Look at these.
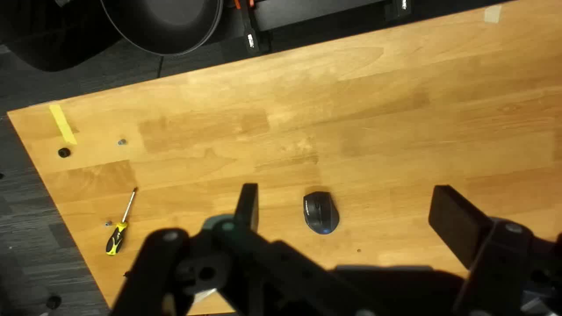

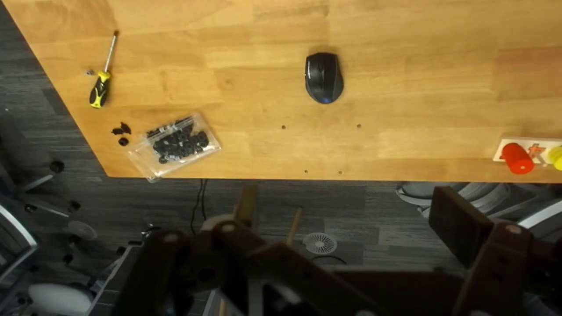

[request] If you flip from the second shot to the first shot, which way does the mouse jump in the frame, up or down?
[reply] down
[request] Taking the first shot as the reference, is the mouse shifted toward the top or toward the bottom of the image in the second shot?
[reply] toward the top
